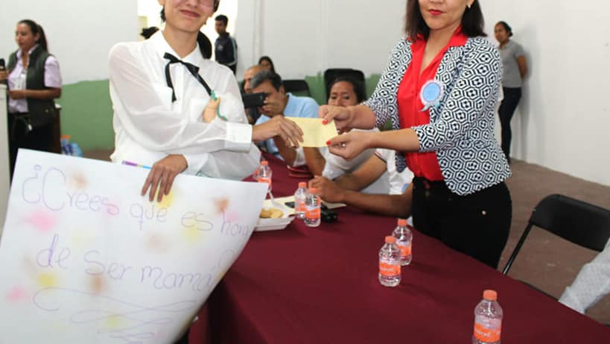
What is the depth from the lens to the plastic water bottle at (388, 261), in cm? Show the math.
Opposite edges: (390, 235), (389, 287)
Real span parallel to the image plane ~ 14.5 cm
Span in the image = sqrt((390 - 389)**2 + (287 - 235)**2) = 52 px
Focal length ~ 510 px
Depth = focal length * real span / span in the image = 510 * 14.5 / 52 = 142.2 cm
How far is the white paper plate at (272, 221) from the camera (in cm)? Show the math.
Opposite edges: (259, 217), (294, 217)
Real span parallel to the image plane ~ 13.0 cm
Span in the image = 294 - 259 = 35 px
Depth = focal length * real span / span in the image = 510 * 13.0 / 35 = 189.4 cm
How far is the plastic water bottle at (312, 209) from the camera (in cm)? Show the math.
Opposite edges: (313, 187), (311, 227)
Real span parallel to the image plane ~ 15.1 cm
Span in the image = sqrt((313 - 311)**2 + (227 - 187)**2) = 40 px
Depth = focal length * real span / span in the image = 510 * 15.1 / 40 = 192.5 cm
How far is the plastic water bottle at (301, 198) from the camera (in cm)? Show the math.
Opposite edges: (304, 181), (298, 218)
Real span parallel to the image plane ~ 14.7 cm
Span in the image = sqrt((304 - 298)**2 + (218 - 181)**2) = 37 px
Depth = focal length * real span / span in the image = 510 * 14.7 / 37 = 202.6 cm
